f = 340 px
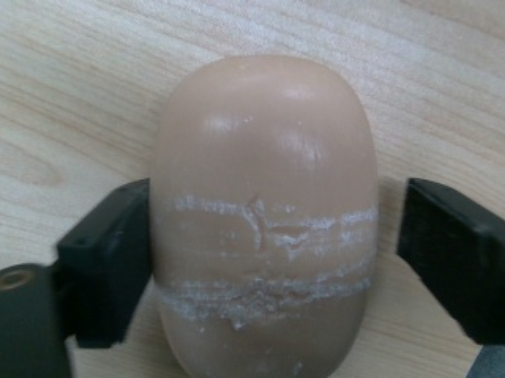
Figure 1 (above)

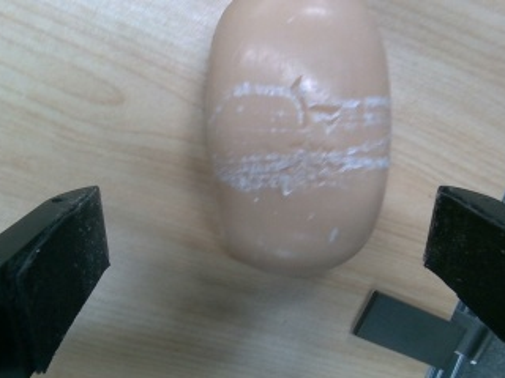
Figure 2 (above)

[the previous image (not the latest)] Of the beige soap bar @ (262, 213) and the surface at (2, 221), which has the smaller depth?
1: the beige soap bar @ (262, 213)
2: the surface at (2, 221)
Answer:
1
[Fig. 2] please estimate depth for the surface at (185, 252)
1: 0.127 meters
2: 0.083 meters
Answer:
1
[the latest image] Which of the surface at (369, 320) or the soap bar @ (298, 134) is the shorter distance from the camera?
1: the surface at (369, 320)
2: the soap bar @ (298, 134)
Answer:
2
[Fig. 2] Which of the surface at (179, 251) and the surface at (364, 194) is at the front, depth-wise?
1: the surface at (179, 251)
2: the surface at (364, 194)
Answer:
2
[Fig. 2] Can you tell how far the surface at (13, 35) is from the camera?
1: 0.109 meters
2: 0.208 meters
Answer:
1
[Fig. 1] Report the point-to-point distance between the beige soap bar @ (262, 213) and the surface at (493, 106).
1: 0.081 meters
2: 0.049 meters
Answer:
1
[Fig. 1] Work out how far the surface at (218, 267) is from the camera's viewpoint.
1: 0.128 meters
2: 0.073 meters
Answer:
2
